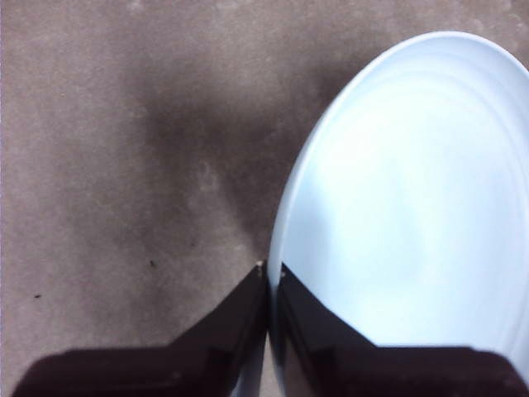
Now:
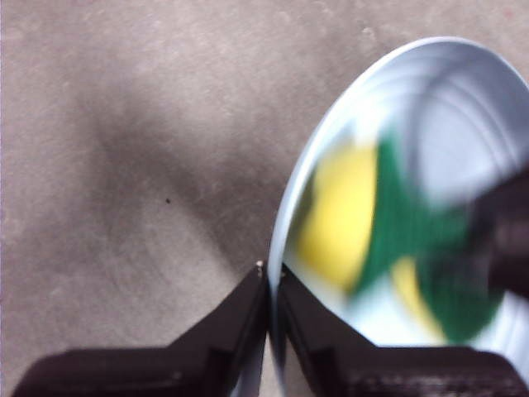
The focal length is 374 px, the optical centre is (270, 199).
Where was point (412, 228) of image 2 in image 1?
out of view
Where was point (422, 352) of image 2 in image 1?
on the gripper
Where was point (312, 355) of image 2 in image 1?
on the gripper
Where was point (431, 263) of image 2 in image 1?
out of view
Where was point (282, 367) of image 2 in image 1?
on the gripper
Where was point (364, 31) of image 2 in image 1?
out of view
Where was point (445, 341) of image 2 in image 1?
out of view
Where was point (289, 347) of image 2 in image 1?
on the gripper
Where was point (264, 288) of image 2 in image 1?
on the gripper
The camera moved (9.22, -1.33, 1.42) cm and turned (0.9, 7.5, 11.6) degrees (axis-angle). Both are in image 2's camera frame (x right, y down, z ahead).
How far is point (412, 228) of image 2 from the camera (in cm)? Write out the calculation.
In image 1: out of view, so can't triangulate
Depth by eye ≈ 17.3 cm
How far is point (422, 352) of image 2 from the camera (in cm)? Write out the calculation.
In image 1: it moves with the camera, so can't triangulate
Depth by eye ≈ 5.7 cm
